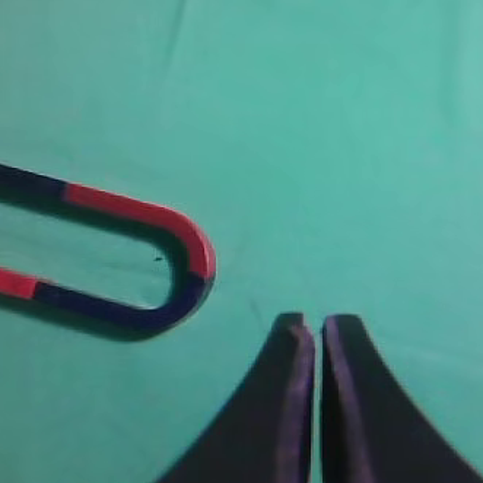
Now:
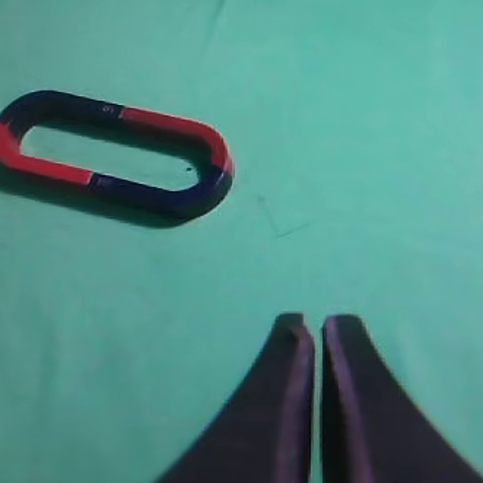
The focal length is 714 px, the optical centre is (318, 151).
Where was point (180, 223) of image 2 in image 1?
[153, 334]
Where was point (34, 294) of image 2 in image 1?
out of view
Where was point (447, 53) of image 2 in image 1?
[481, 94]
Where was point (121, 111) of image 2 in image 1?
[64, 190]
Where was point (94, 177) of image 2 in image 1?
[39, 287]
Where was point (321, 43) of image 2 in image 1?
[320, 71]
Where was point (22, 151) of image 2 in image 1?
out of view
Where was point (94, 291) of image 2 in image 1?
[55, 425]
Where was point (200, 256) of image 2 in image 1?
[182, 378]
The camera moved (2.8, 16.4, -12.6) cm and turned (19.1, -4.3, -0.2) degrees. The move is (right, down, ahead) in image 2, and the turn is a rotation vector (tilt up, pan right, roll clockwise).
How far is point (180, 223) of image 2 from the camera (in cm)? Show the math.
Match in image 1: (153, 334)
Lens distortion: small
Without the rotation = (153, 334) rotated by (-19.1, 4.3, 0.2) degrees = (186, 617)
Parallax in y = 617 - 223 = 394 px
Pixels from centre = 617 - 151 = 466 px
Depth = (focal length × move down - pixels from centre × move ahead) / parallax = (714 × 16.4 - 466 × (-12.6)) / 394 = (11709.6 - (-5871.6)) / 394 = 17581.2 / 394 = 44.6 cm
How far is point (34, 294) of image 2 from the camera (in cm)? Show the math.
Match in image 1: out of view, so can't triangulate
Depth ≈ 43.0 cm
